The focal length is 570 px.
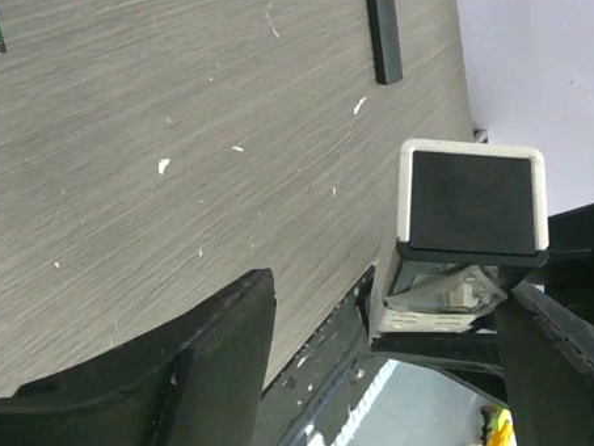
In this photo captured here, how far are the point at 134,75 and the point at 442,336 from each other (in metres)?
0.237

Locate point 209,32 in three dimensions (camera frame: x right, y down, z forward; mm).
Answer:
(-55, -123, 376)

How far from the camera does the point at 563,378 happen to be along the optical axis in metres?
0.082

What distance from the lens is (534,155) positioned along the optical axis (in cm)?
10.4

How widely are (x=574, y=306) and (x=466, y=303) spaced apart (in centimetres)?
8.4

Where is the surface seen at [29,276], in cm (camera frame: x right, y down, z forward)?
(-12.6, 2.5, 29.7)

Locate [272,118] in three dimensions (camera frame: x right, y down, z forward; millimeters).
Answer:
(-17, -78, 431)

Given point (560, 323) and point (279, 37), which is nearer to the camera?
point (560, 323)

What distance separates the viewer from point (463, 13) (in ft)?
2.377

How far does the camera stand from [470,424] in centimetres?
82.2

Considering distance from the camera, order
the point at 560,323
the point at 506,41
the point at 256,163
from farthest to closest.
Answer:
the point at 506,41 → the point at 256,163 → the point at 560,323

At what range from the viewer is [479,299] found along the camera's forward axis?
0.128 meters

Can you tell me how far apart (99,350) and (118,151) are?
0.358 ft

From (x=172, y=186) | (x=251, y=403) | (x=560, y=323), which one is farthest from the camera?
(x=172, y=186)

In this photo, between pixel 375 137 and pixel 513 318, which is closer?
pixel 513 318

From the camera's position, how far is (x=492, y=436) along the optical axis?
0.864 m

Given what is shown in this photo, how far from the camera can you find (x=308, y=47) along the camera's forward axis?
0.460 metres

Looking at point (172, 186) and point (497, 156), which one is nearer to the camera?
point (497, 156)

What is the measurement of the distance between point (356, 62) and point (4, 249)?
337 mm

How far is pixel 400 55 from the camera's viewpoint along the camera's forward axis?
1.930 feet

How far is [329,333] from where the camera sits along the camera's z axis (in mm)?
508

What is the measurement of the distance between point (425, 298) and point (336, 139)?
0.377 m

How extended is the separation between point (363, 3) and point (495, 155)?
1.506 feet
